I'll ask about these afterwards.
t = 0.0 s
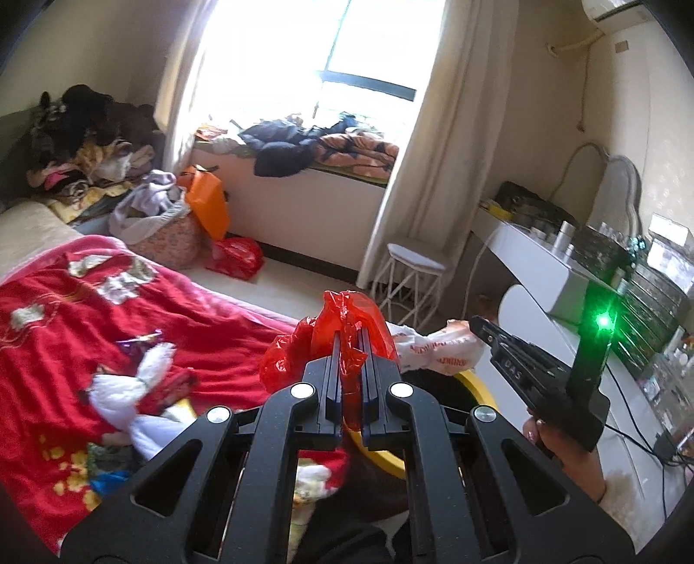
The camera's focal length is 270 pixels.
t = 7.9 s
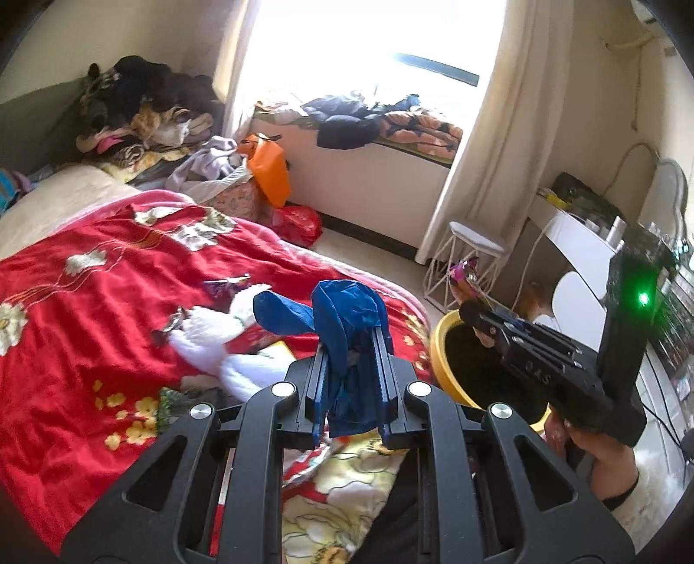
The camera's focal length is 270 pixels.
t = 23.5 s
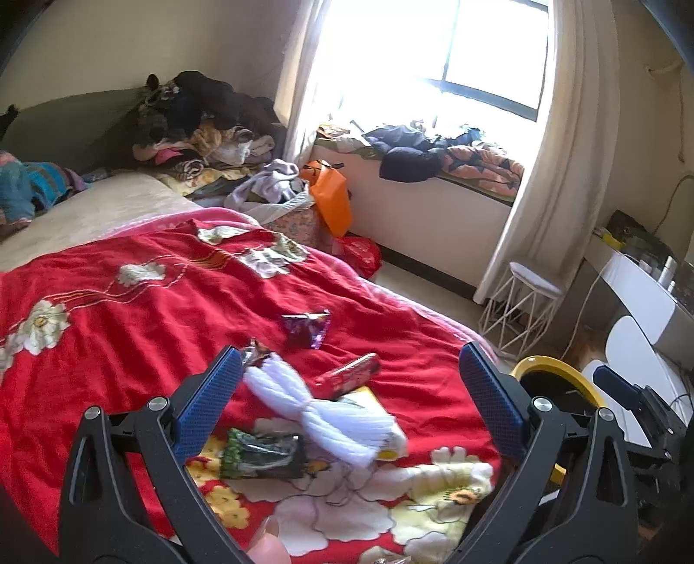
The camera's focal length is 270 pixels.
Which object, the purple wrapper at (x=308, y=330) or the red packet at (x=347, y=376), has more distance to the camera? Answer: the purple wrapper
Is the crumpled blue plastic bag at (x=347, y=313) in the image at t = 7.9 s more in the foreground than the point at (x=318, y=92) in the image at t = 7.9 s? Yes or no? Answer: yes
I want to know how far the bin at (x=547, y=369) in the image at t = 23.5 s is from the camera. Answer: approx. 37.5 centimetres
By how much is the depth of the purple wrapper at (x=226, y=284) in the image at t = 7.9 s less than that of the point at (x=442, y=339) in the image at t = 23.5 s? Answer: 7.3 centimetres
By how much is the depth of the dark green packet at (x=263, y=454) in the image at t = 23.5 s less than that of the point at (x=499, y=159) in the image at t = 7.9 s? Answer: 96.7 centimetres
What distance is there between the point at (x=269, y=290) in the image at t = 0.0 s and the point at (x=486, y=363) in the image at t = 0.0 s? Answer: approx. 115.6 centimetres
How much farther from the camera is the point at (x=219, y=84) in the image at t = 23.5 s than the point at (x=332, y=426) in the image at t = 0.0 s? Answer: 114.0 centimetres
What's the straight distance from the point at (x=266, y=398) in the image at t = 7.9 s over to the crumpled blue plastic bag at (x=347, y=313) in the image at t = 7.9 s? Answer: approx. 5.5 centimetres
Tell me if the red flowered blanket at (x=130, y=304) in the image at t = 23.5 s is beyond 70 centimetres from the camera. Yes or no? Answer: no
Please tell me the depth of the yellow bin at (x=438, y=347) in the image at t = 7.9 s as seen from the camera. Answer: approx. 36.1 centimetres
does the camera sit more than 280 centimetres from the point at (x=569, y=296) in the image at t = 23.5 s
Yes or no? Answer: no
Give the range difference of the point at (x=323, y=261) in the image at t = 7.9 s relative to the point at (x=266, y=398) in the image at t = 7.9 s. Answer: approx. 42.1 centimetres
